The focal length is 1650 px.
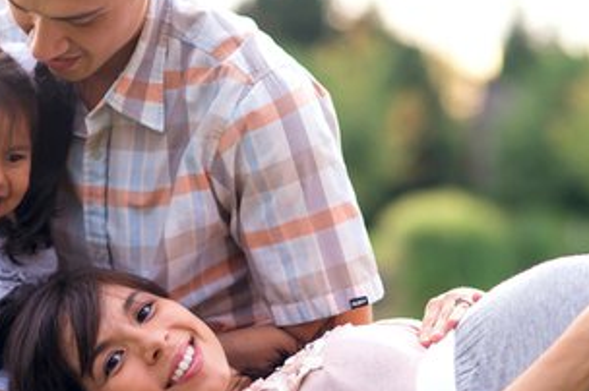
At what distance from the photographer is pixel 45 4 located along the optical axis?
16.3 feet

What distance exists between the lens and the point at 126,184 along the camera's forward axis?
5.38m

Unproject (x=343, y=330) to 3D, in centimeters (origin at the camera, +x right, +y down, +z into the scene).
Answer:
(15, 40, 484)

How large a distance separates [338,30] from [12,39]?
52391mm

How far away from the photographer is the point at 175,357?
4763 millimetres

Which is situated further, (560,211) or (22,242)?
(560,211)

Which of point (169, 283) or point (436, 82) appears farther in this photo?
point (436, 82)

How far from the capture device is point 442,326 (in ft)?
15.6

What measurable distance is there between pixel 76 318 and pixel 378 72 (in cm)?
4642

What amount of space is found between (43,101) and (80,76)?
28cm

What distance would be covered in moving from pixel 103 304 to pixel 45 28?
87cm

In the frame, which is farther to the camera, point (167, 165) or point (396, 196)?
point (396, 196)

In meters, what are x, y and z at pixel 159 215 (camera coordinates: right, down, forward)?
(-0.44, 0.07, 5.35)

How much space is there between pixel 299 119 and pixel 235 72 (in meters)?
0.25

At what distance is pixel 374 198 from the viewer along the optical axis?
50360 millimetres

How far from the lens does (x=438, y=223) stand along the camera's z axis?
98.7 ft

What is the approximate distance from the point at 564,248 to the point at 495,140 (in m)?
26.5

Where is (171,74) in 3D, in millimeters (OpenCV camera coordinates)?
(-399, -393, 5347)

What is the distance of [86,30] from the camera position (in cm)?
507

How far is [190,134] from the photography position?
17.4 feet

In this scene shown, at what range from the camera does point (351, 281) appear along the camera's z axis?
17.5ft
